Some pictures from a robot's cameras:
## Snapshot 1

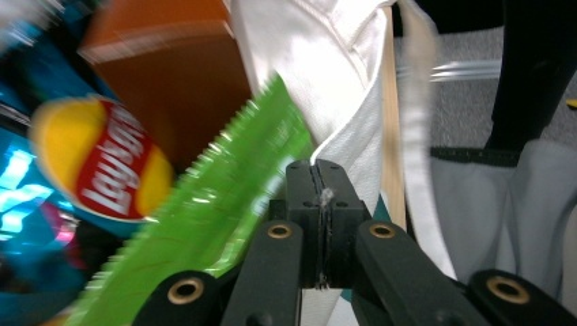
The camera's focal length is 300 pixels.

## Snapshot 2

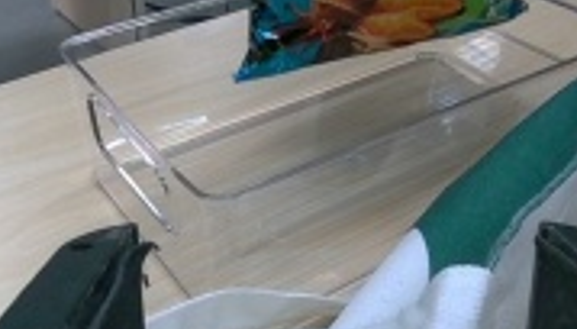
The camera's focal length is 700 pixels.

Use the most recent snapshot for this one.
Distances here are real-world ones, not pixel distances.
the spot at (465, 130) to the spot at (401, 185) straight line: 6.6 centimetres.
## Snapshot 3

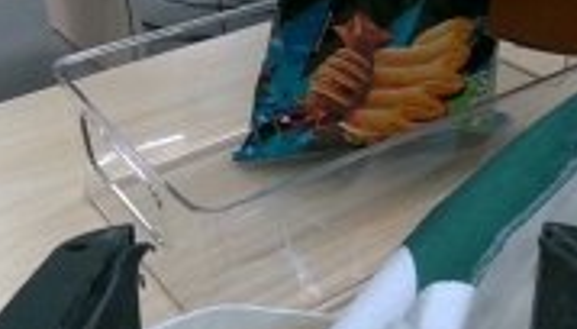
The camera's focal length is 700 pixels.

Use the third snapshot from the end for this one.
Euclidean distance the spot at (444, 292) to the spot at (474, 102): 98.0 centimetres.
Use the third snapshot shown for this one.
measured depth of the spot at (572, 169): 16.4 centimetres.
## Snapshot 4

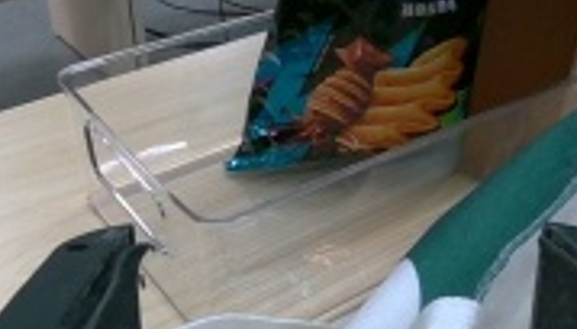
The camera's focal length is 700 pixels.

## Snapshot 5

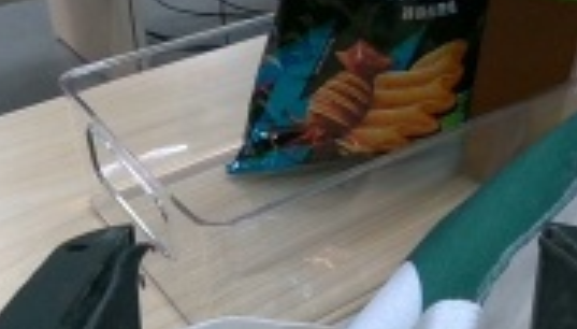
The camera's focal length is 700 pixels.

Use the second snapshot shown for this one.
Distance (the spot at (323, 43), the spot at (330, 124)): 7.4 centimetres.
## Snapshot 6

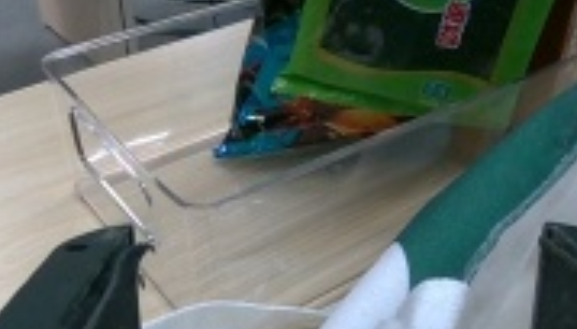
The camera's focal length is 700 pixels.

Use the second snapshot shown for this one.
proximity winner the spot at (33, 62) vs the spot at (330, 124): The spot at (330, 124).
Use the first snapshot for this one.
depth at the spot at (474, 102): 86.0 centimetres.
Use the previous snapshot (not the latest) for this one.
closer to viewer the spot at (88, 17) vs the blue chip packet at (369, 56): The blue chip packet at (369, 56).
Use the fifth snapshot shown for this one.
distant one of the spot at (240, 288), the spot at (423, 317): The spot at (240, 288).
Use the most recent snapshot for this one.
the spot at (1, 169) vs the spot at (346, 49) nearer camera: The spot at (346, 49).
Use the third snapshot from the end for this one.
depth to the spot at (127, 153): 29.6 centimetres.
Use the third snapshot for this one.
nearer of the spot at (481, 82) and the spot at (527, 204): The spot at (527, 204).
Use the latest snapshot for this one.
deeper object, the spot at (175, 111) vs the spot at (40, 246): The spot at (175, 111).
